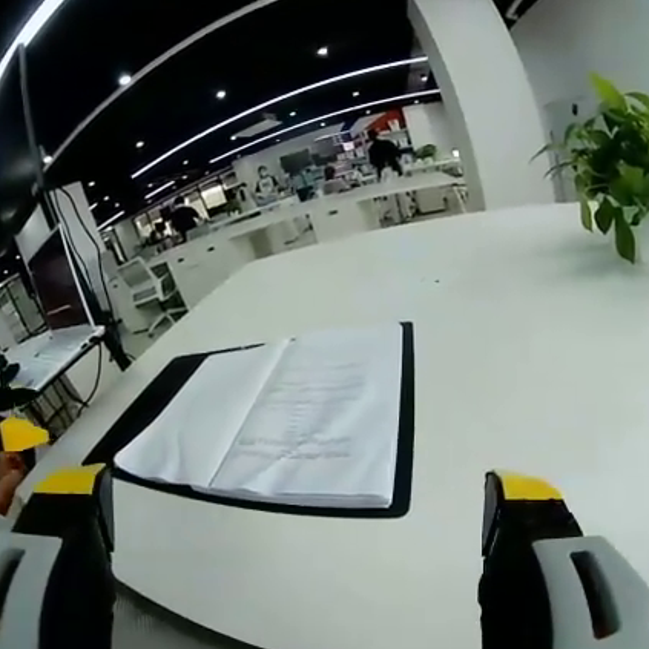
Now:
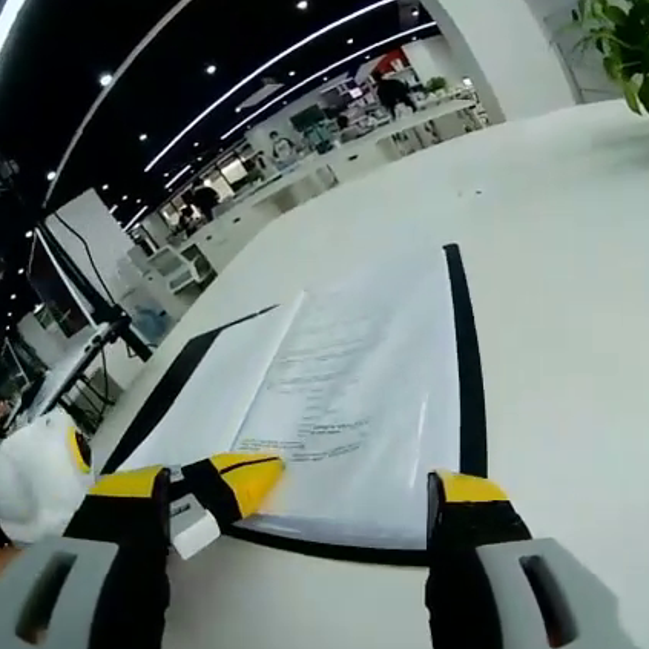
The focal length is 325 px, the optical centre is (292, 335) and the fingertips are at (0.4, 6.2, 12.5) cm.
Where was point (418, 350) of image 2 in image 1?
[373, 394]
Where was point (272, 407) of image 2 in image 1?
[262, 418]
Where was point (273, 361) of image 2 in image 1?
[262, 388]
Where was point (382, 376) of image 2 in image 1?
[347, 407]
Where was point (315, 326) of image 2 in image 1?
[296, 366]
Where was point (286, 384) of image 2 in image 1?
[273, 403]
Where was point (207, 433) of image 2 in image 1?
[202, 436]
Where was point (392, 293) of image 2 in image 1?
[358, 352]
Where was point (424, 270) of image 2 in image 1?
[384, 338]
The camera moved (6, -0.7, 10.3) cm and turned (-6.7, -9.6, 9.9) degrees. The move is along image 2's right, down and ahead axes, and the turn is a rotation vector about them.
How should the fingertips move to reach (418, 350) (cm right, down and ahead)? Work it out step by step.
In image 1: (373, 394)
Lens distortion: too large to triangulate
Depth: about 22.4 cm
Right of the camera: about 9.1 cm
Down from the camera: about 1.1 cm
From the fingertips = (right, down, depth) - fingertips = (9.1, 1.1, 22.4) - (0.4, 6.2, 12.5) = (8.7, -5.1, 9.9) cm
Between the fingers? no
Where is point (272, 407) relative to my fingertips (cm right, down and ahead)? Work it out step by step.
In image 1: (262, 418)
Lens distortion: small
With the camera's turn undone = (262, 418) rotated by (6.7, 9.6, -9.9) degrees = (328, 378)
Disparity in x = 328 - 272 = 56 px
Pixels from centre = 328 - 292 = 36 px
Depth = (focal length * move right - pixels from centre * move ahead) / disparity = (325 * 6 - 36 * 10.3) / 56 = (1950 - 370.8) / 56 = 1579.2 / 56 = 28.2 cm
Right of the camera: about -1.8 cm
Down from the camera: about 6.4 cm
From the fingertips = (right, down, depth) - fingertips = (-1.8, 6.4, 28.2) - (0.4, 6.2, 12.5) = (-2.2, 0.2, 15.7) cm
Between the fingers? no
